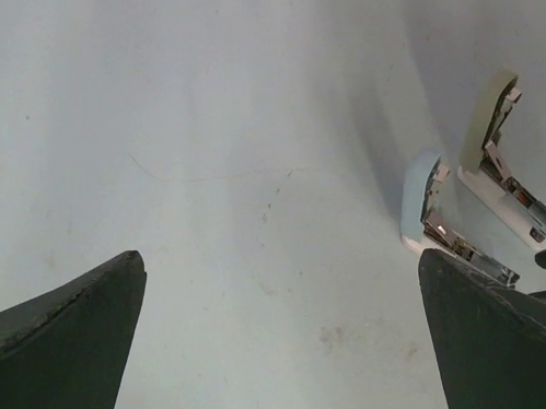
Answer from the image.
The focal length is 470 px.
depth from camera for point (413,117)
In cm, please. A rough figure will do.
45cm
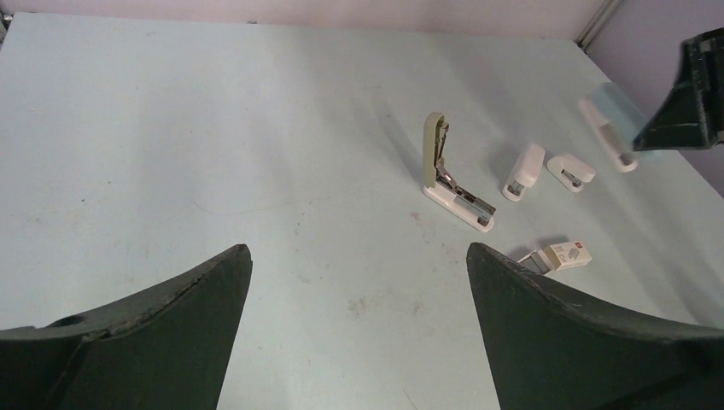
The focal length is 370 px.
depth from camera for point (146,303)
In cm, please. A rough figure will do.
8cm
